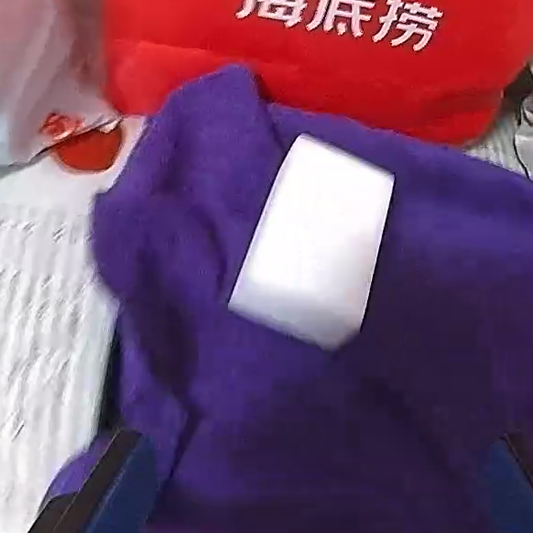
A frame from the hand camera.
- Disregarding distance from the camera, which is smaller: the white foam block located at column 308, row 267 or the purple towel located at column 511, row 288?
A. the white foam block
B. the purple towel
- A. the white foam block
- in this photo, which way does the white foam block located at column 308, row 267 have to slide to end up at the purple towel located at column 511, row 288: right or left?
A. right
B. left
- A. right
